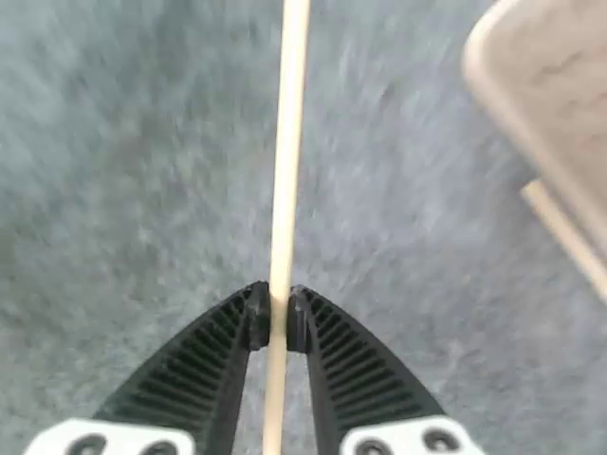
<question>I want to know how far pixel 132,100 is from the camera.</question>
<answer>17.5 cm</answer>
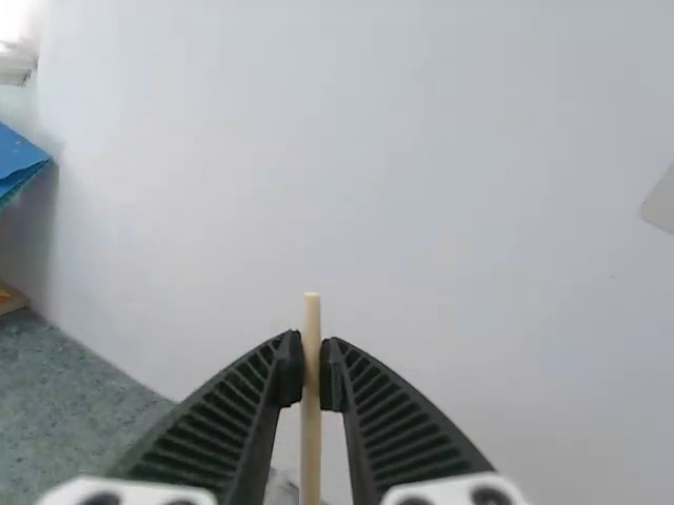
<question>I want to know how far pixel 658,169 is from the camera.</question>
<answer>26.9 cm</answer>
